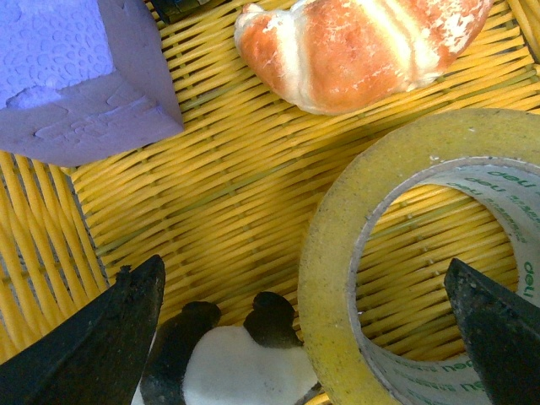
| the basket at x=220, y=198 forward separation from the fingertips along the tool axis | 56 mm |
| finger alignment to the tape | right: 51 mm; up: 32 mm |
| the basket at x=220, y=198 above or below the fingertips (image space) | above |
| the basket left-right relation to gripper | left |
